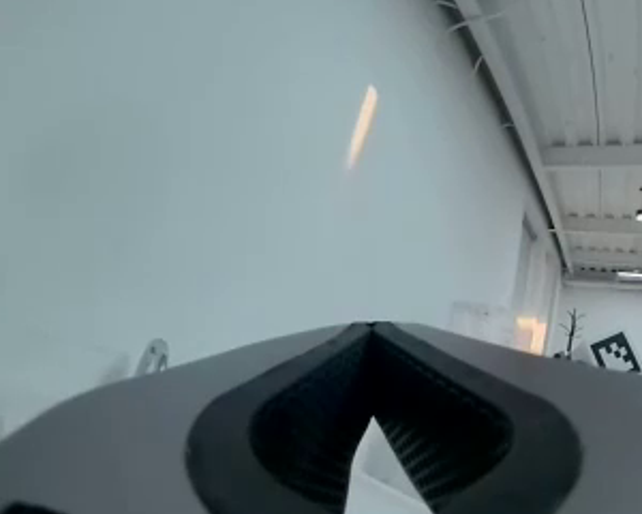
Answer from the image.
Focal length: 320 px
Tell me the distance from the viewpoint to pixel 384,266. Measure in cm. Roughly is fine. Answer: roughly 127 cm
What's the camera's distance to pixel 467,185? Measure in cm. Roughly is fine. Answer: roughly 175 cm
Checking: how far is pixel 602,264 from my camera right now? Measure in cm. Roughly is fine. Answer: roughly 448 cm
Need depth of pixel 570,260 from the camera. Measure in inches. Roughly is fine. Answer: roughly 191 in
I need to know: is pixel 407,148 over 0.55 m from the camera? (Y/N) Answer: Y
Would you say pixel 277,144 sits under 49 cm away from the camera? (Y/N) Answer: N
